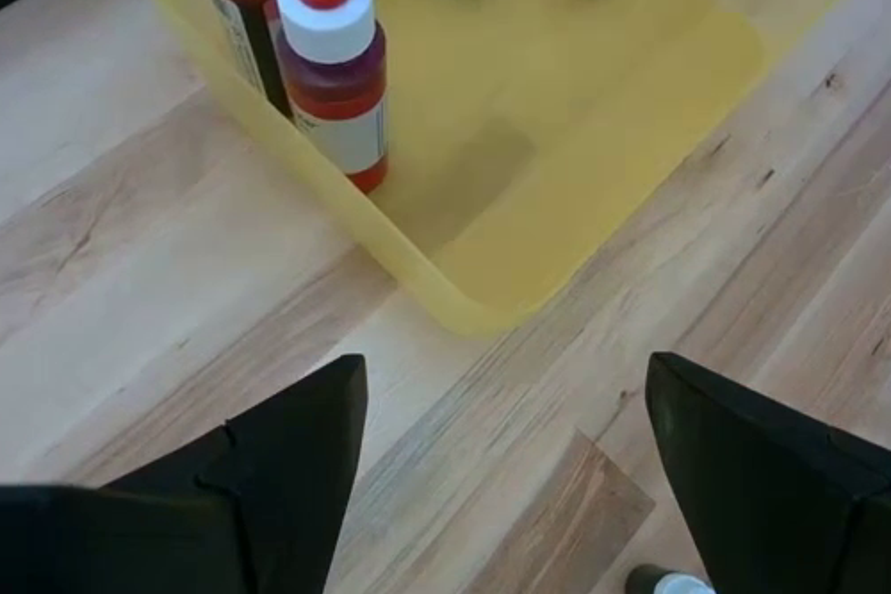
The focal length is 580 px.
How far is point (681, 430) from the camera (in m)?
0.093
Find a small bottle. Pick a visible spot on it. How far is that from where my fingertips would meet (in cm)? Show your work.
Where the fingertips would meet: at (512, 383), depth ≈ 11.0 cm
Small bottle: at (330, 43), depth ≈ 16.1 cm
Forward = object depth - fingertip depth = 16.1 - 11.0 = 5.1 cm
Right of the fingertips ≈ -4.6 cm
Down from the fingertips ≈ -8.6 cm
Total distance = sqrt(forward^2 + right^2 + down^2) = sqrt(5.1^2 + (-4.6)^2 + (-8.6)^2) = 11.0 cm
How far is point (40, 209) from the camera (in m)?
0.234
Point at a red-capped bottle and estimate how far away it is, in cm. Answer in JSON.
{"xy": [253, 11], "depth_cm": 19.3}
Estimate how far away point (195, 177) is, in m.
0.246
